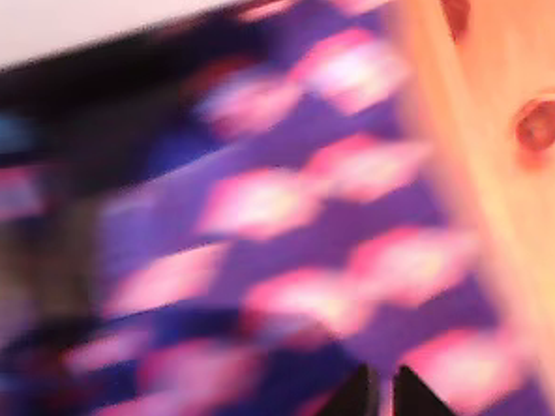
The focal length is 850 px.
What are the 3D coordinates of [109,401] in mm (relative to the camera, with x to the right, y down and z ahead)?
(-46, 53, 241)

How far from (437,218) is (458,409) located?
61 millimetres

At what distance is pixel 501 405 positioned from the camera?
0.247 m

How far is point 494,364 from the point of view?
0.827 feet

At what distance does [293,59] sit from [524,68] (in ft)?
0.269

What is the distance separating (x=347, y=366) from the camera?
24.9cm

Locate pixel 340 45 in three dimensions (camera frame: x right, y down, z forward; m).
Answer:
(0.022, -0.056, 0.293)

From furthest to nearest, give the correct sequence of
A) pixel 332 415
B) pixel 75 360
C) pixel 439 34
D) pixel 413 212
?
pixel 439 34 > pixel 413 212 > pixel 75 360 > pixel 332 415

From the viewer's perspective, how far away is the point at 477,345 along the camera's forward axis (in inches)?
10.00

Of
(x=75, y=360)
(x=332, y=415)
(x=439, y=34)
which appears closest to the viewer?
(x=332, y=415)

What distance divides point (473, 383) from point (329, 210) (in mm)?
69

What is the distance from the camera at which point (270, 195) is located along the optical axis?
0.269 meters

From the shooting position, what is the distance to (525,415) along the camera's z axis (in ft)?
0.809

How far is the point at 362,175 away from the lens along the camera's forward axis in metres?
0.274

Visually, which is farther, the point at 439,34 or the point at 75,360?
the point at 439,34

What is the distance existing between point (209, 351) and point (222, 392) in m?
0.012

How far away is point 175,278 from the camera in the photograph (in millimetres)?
256

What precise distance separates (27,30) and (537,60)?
9.02 inches

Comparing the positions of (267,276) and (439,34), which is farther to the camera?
(439,34)

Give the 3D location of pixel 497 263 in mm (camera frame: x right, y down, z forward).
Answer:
(70, 18, 265)

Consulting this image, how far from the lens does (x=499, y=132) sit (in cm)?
28.4

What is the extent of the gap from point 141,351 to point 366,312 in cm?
6.6
